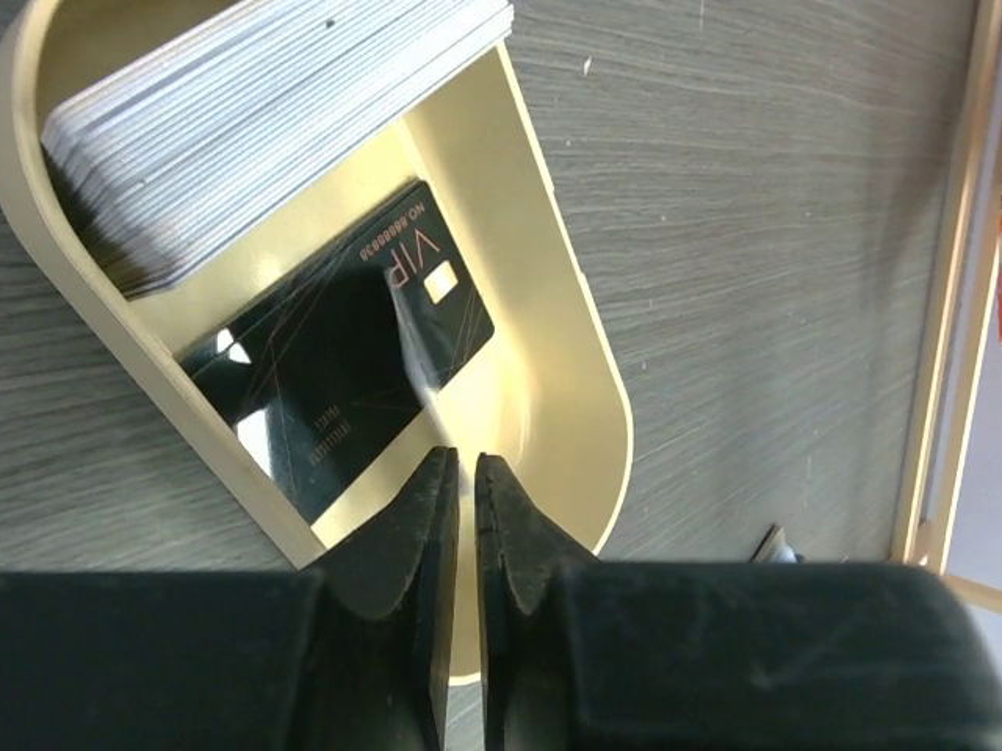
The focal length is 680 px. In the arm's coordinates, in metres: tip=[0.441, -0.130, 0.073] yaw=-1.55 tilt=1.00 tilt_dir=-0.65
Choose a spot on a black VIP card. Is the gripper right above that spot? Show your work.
Black VIP card: at (296, 371)
Spot straight below the gripper: (346, 427)
Offset right in the image ≈ -0.015 m
Offset up in the image ≈ 0.016 m
Image right, in the arm's axes = (cos(yaw), sin(yaw)) = (cos(-1.55), sin(-1.55)) = (0.021, -1.000)
Image up, in the arm's axes = (-sin(yaw), cos(yaw)) = (1.000, 0.021)
Move = offset right * image right + offset up * image up = -0.015 * (0.021, -1.000) + 0.016 * (1.000, 0.021) = (0.016, 0.015) m
Target = tip + move = (0.441, -0.130) + (0.016, 0.015) = (0.457, -0.115) m
Length of the move = sqrt(0.016^2 + 0.015^2) = 0.022 m
Lined up (within 0.02 m)? 0.022 >= 0.02, so no
